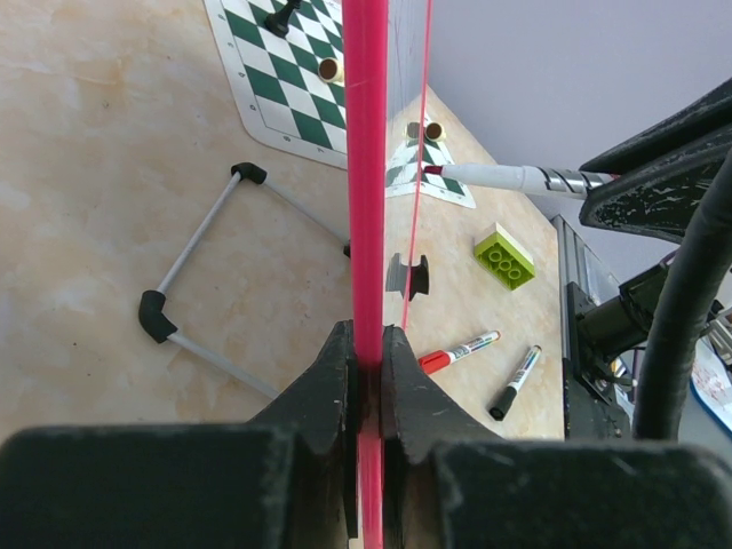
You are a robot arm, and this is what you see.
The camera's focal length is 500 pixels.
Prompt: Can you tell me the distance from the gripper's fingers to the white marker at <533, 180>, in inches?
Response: Roughly 3.4 in

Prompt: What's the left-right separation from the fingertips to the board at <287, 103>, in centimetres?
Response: Left: 7.2 cm

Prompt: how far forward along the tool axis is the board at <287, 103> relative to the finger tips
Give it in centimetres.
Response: Roughly 31.2 cm

